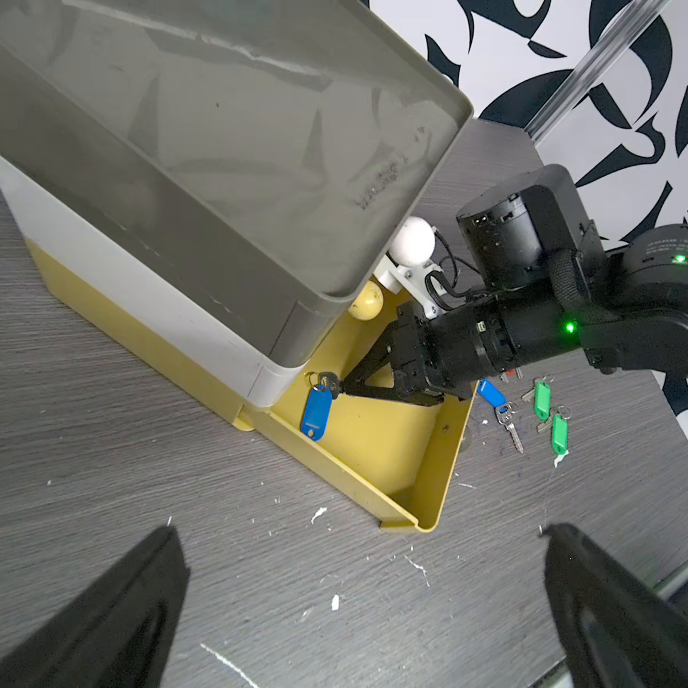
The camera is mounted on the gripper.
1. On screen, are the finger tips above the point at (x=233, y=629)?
yes
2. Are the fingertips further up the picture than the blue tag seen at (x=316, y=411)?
no
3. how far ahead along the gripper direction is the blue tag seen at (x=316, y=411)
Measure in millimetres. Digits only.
218
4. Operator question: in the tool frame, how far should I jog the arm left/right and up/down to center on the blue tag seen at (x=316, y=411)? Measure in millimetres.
left: 38, down: 130
